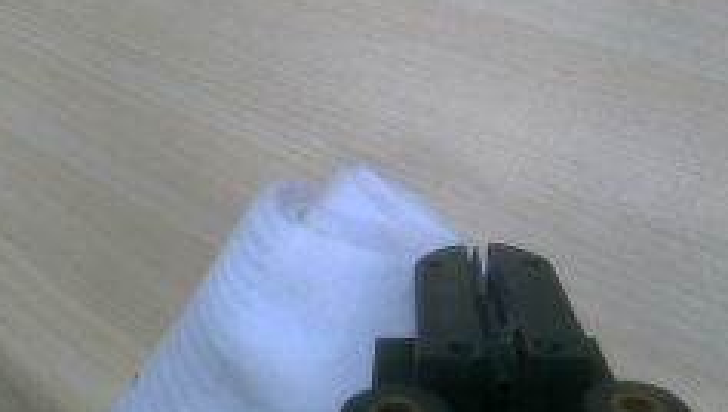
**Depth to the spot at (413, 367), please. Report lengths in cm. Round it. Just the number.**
8

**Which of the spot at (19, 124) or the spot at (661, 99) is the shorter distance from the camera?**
spot at (661, 99)

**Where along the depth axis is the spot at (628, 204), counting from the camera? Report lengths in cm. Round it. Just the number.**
14

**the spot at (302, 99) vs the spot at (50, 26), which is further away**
spot at (50, 26)

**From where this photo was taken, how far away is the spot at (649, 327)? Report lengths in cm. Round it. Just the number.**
13

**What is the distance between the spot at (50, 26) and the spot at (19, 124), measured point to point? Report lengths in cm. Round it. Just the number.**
3

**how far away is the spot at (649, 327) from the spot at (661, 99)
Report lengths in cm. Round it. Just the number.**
5

